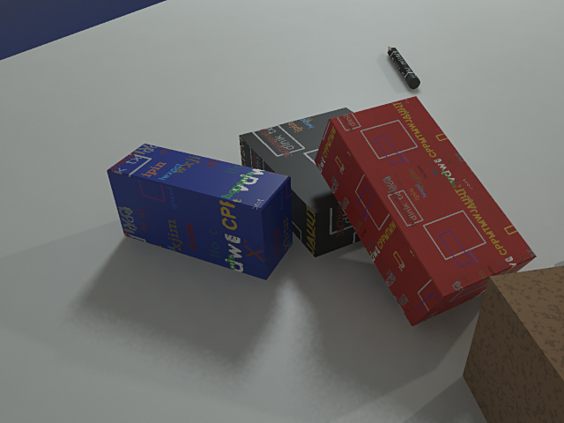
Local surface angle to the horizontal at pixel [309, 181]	0 deg
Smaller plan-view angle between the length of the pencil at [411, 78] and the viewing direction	2 deg
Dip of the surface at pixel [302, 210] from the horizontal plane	90 deg
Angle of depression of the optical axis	36 deg
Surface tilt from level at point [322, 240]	90 deg
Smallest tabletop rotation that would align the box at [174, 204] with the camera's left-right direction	26 deg
